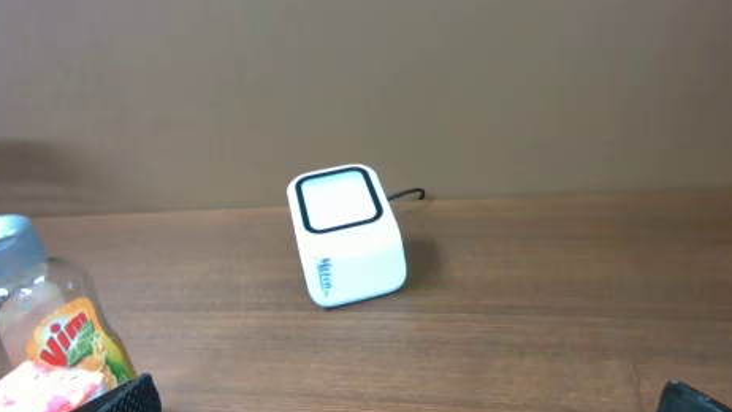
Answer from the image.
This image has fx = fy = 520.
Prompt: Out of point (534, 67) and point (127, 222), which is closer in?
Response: Point (534, 67).

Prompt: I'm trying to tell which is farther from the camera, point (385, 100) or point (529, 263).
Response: Point (385, 100).

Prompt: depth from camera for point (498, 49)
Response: 0.542 m.

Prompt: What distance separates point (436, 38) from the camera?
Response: 0.552 m.

